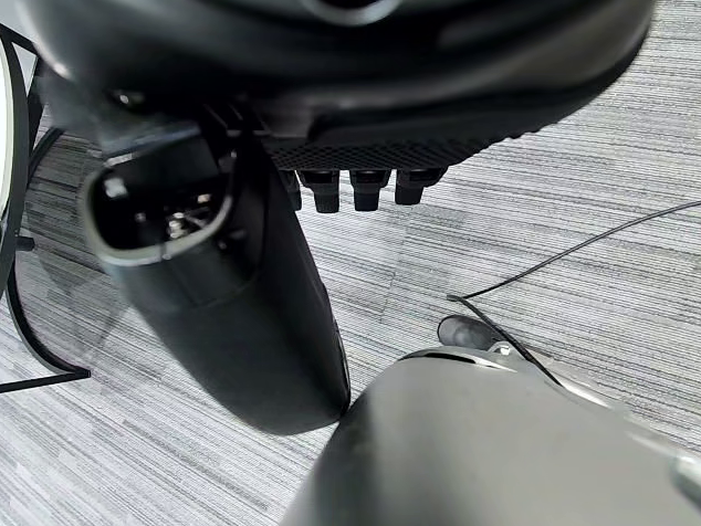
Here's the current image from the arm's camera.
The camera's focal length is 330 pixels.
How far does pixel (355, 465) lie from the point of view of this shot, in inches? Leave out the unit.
3.1
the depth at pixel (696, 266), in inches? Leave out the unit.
19.2
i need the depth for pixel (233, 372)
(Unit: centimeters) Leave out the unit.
6.5
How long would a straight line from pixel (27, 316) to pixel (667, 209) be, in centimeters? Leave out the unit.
158.3
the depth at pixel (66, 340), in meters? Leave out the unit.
0.932
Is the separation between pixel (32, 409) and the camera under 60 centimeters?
no
